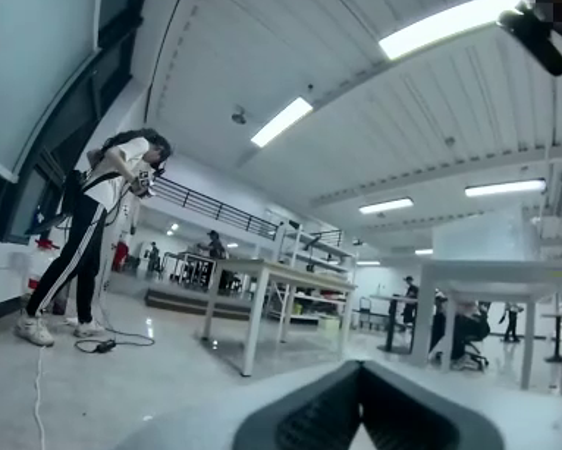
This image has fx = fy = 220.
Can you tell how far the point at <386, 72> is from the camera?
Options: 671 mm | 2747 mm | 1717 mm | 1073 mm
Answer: 1717 mm
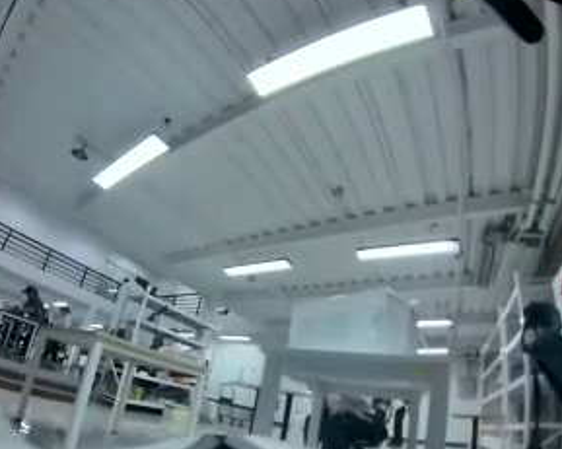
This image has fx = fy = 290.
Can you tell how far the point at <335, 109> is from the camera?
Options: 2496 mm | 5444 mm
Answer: 2496 mm
